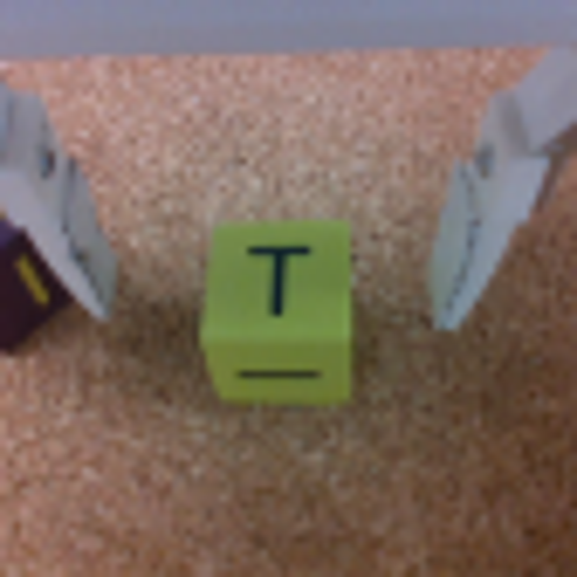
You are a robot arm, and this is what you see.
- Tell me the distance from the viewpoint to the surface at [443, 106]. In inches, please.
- Estimated at 9.6 inches.
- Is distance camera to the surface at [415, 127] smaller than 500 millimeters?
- yes
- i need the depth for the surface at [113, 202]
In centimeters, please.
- The camera is 22.6 centimeters from the surface at [113, 202].
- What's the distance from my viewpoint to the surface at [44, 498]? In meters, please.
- Roughly 0.175 meters.
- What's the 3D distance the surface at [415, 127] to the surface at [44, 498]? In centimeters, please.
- roughly 15.9 centimeters
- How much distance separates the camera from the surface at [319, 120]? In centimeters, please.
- 24.4 centimeters or so.
